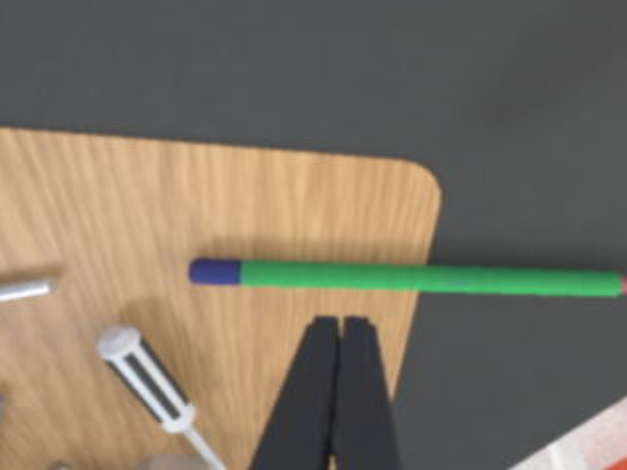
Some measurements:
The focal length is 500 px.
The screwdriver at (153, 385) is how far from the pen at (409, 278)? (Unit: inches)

The Euclidean distance from the pen at (409, 278) to the screwdriver at (153, 385) measures 3.5 in.

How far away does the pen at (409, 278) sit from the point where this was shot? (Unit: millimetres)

Relative to the camera, the pen at (409, 278) sits at a depth of 136 mm.

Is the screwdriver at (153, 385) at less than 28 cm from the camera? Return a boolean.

True

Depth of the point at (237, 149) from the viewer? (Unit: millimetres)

The distance from the camera to the point at (237, 149) is 121 mm.

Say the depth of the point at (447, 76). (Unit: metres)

The estimated depth of the point at (447, 76) from the camera is 0.106 m.

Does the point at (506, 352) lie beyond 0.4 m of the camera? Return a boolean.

False

